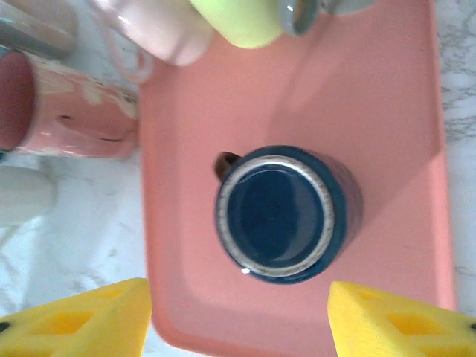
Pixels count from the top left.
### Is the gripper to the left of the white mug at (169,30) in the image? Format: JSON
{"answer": false}

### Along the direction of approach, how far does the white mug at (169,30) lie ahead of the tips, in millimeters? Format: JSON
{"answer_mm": 210}

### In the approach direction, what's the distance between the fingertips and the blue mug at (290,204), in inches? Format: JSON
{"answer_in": 3.0}

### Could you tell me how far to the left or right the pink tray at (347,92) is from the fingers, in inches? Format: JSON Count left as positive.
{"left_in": -3.3}

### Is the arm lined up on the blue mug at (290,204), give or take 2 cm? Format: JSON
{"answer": false}

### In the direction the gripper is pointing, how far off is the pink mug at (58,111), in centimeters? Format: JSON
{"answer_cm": 16.5}

